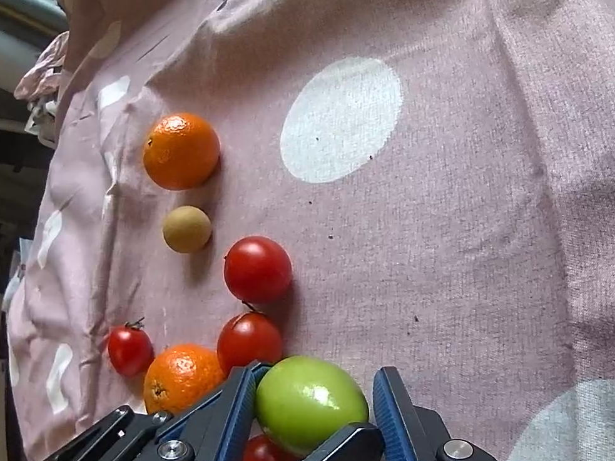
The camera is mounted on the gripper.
<question>If the photo were cut vertically halfway between the cherry tomato @ column 130, row 351 and the red tomato @ column 255, row 266, would the cherry tomato @ column 130, row 351 be on the left or right piece?
a) right
b) left</question>
<answer>b</answer>
<question>When handing tools across in bottom-to-top image order, which of the cherry tomato @ column 130, row 351 or the red tomato @ column 255, row 266 passes over first?
a) the red tomato
b) the cherry tomato</question>
<answer>b</answer>
<question>If a reach ended at the cherry tomato @ column 130, row 351 instead of the green fruit @ column 304, row 398, which way must the arm go to fix it, left or right?
a) right
b) left</question>
<answer>a</answer>
